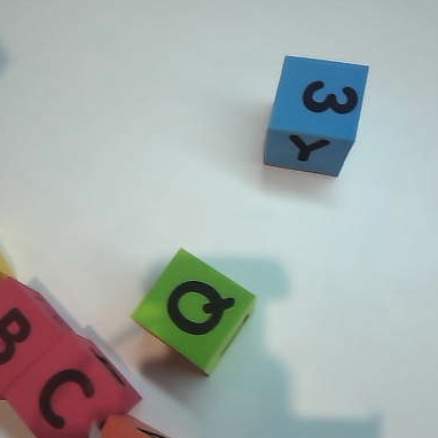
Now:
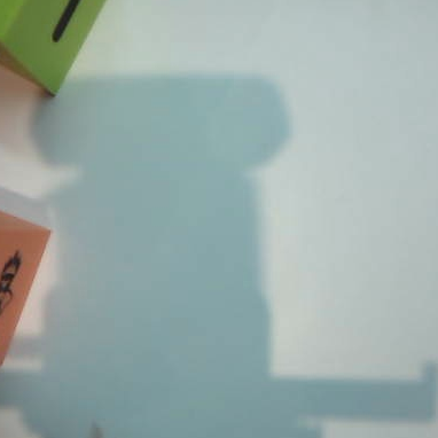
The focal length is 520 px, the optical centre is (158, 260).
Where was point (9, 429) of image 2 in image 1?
out of view
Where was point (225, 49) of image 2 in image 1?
[308, 364]
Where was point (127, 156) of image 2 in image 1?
[249, 417]
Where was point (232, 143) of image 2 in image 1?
[310, 418]
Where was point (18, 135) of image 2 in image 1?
[188, 396]
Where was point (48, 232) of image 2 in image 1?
out of view
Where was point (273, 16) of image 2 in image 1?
[336, 350]
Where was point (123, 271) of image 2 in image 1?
out of view
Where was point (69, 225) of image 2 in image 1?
out of view
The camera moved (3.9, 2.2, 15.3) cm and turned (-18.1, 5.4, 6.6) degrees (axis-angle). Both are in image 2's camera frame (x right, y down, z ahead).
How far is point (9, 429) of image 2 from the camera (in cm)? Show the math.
Match in image 1: out of view, so can't triangulate
Estimated depth ≈ 18.6 cm
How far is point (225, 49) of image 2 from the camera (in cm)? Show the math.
Match in image 1: (308, 364)
Lens distortion: small
Without the rotation = (308, 364) rotated by (18.1, -5.4, -6.6) degrees = (256, 183)
Parallax in y = 183 − 49 = 134 px
Pixels from centre = 183 − 260 = -77 px
Depth = (focal length × move down − pixels from centre × move ahead) / parallax = (520 × 2.2 − (-77) × 15.3) / 134 = (1144 − (-1178.1)) / 134 = 2322.1 / 134 = 17.3 cm
